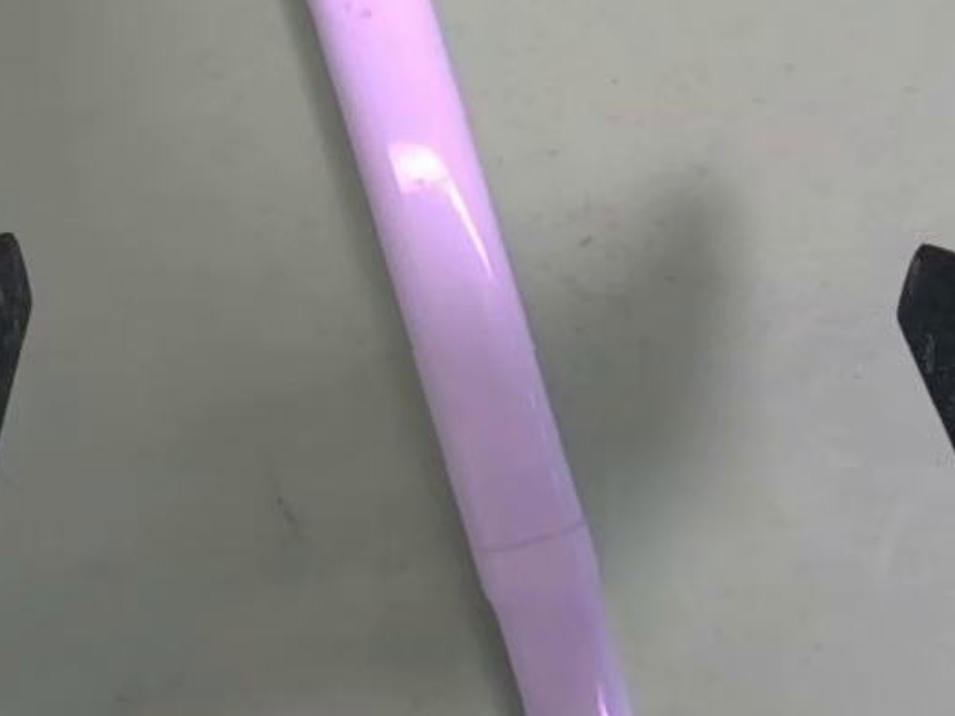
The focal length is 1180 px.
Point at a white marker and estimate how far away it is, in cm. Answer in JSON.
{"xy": [416, 195], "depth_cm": 15.8}
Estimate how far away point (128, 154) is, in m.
0.172
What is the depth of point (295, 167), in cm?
17.0
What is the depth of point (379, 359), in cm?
16.9
